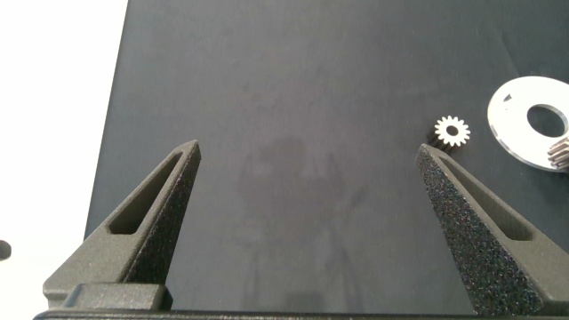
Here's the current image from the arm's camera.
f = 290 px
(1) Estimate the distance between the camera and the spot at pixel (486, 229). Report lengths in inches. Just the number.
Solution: 3.2
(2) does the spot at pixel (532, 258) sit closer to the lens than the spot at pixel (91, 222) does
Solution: yes
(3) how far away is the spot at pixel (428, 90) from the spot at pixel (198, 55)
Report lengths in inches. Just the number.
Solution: 13.8
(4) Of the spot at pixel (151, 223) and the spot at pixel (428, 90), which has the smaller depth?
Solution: spot at pixel (151, 223)
